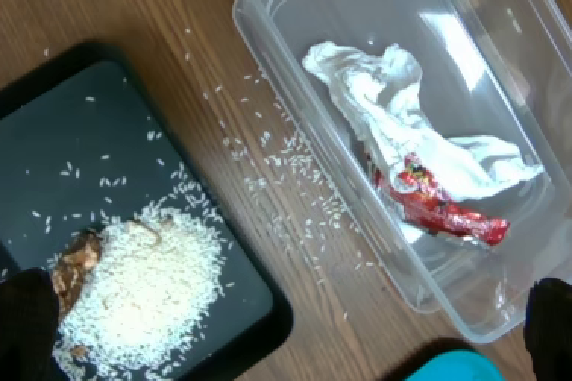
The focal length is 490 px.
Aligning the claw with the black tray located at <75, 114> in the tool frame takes 172 mm to the left and 90 mm down.
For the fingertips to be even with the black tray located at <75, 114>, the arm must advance 275 mm.
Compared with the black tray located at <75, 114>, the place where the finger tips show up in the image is lower.
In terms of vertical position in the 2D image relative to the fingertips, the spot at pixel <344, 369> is further down.
